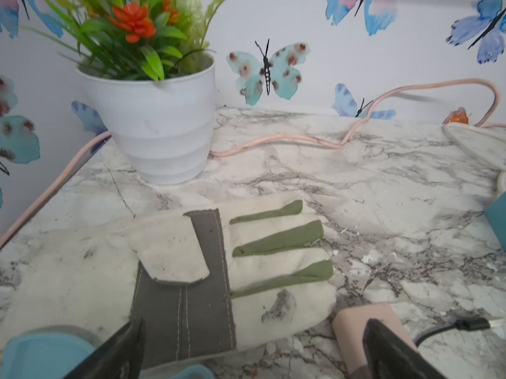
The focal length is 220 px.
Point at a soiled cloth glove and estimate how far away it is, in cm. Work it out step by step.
Location: (169, 274)
Endpoints: (4, 317), (328, 257)
Span in pixels = √((328 − 4)² + (317 − 257)²) = 330 px
True span ≈ 25.1 cm
Distance = focal length × true span ÷ span in pixels = 220 × 25.1 ÷ 330 = 16.7 cm
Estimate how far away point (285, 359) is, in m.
0.153
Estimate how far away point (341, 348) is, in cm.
15.0
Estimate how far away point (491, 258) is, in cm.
21.7
